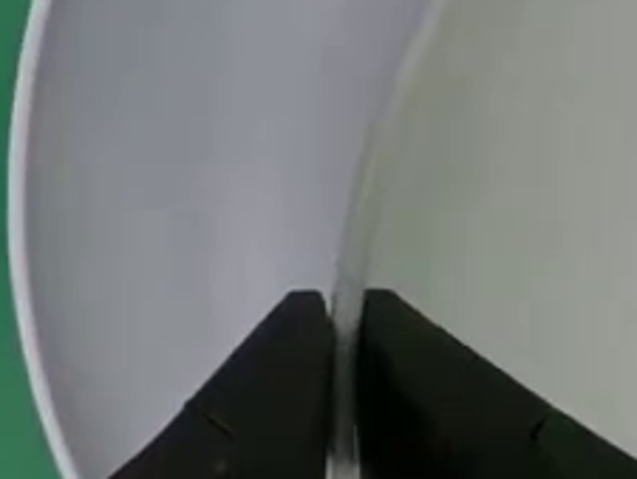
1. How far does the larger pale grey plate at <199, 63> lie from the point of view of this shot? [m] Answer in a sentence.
The larger pale grey plate at <199, 63> appears at a camera distance of 0.147 m.
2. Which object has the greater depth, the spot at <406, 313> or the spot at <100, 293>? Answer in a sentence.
From the camera's viewpoint, the farther of the spot at <406, 313> and the spot at <100, 293> is the spot at <100, 293>.
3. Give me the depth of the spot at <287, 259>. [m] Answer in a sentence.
Looking through the camera, the spot at <287, 259> is about 0.160 m away.
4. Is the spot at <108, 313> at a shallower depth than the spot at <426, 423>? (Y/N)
N
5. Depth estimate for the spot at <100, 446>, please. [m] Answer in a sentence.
Along the camera's viewing axis, the spot at <100, 446> is 0.163 m out.
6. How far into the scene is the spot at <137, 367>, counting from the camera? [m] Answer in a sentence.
The z-distance from the camera to the spot at <137, 367> is 0.161 m.
